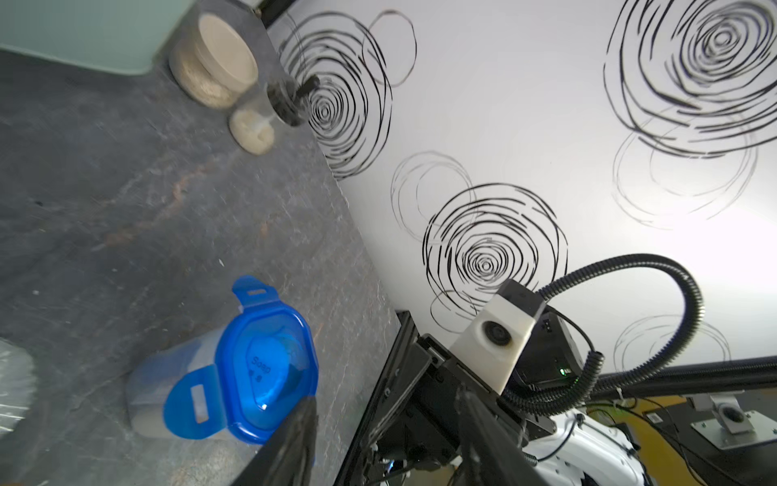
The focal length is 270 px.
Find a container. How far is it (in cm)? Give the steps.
Position in the image: (211, 59)
Edges: (184, 89), (240, 36)
Span in the image = √((240 − 184)² + (89 − 36)²) = 77 px
Real span ≈ 9.9 cm
Depth = focal length × real span / span in the image = 270 × 9.9 / 77 = 34.7 cm
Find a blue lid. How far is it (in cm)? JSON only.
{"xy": [265, 353], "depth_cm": 18.4}
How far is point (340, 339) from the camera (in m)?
0.478
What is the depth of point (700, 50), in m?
0.425
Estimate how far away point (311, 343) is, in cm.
22.4
